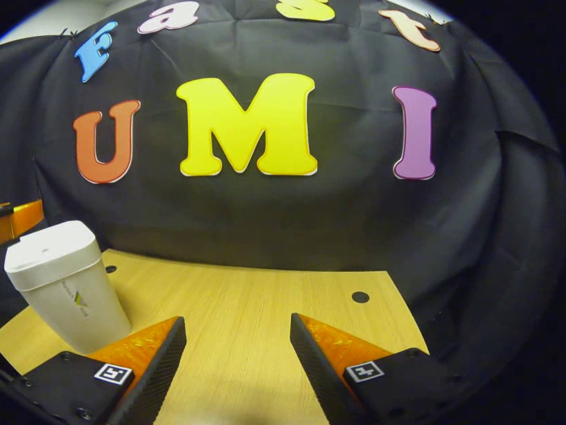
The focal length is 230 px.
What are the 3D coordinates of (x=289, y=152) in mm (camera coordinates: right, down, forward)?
(21, -164, 525)

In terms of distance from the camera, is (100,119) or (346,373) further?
(100,119)

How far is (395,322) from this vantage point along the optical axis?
1.556 feet

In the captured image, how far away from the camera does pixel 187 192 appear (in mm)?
567

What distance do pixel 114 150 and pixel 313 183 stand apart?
0.62 meters

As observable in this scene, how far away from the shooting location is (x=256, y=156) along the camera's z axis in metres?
0.53

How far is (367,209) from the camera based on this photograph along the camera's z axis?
587 mm

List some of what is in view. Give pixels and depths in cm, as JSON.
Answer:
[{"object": "bin", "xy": [65, 292], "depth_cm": 20.6}]

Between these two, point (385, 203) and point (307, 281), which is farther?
point (307, 281)

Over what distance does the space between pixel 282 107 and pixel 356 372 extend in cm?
55.6

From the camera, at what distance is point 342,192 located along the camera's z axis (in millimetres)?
564

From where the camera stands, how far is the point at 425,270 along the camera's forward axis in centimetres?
66.8

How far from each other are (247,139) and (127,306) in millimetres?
592

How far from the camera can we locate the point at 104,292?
0.29 metres

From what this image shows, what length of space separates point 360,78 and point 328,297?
684 millimetres

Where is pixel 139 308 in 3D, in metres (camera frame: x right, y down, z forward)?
(-0.366, 0.288, 0.442)

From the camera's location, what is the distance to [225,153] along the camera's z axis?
0.53 metres
